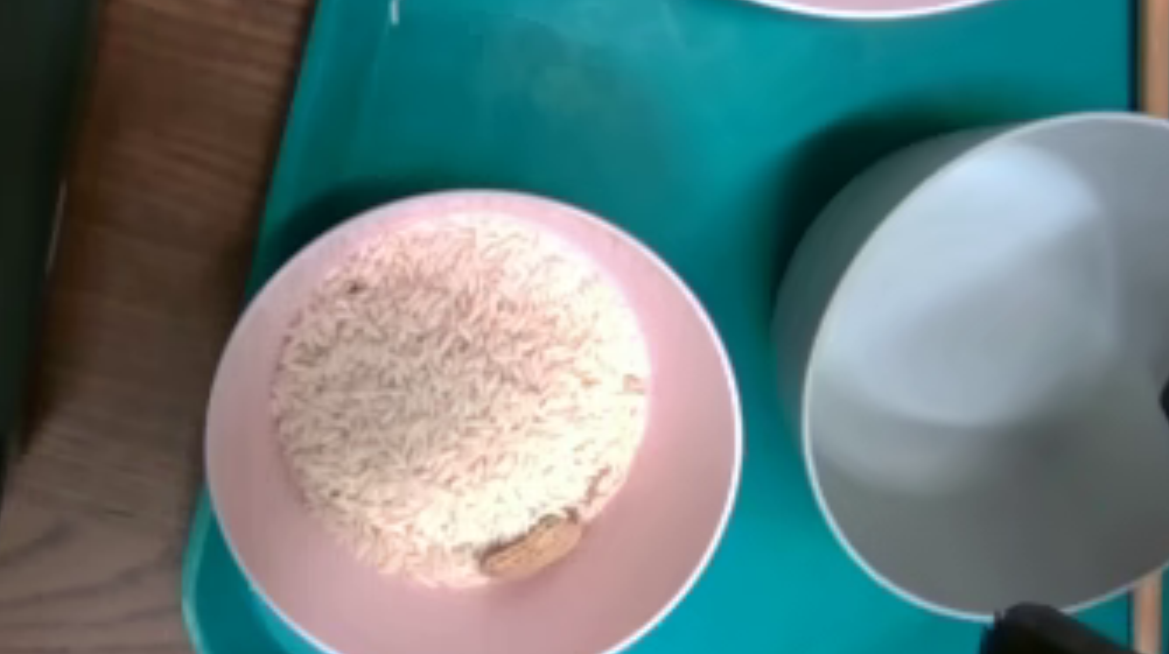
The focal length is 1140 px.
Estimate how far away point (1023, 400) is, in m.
0.298
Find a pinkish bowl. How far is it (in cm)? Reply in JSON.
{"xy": [509, 634], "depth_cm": 28.0}
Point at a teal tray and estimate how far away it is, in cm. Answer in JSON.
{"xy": [561, 75], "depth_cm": 28.4}
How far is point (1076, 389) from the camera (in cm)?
29.4
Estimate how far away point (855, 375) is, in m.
0.297
